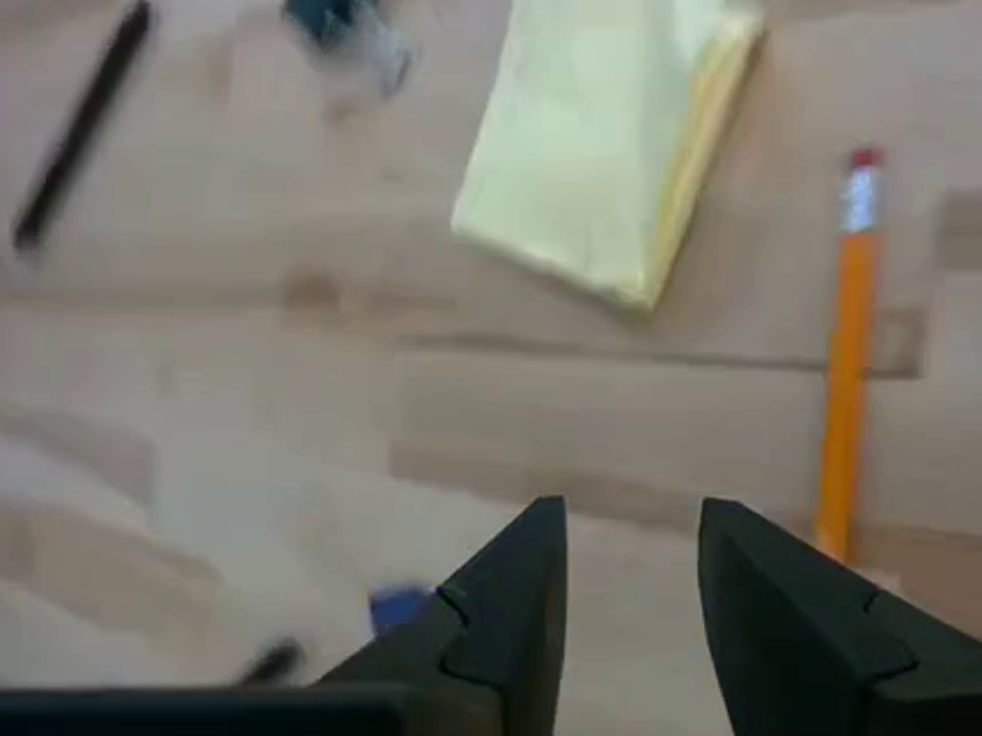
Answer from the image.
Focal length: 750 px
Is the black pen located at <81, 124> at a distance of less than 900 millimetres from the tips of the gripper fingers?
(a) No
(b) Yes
b
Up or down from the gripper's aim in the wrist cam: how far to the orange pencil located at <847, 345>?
up by 9 millimetres
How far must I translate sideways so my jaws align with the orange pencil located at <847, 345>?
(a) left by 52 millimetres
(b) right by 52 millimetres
b
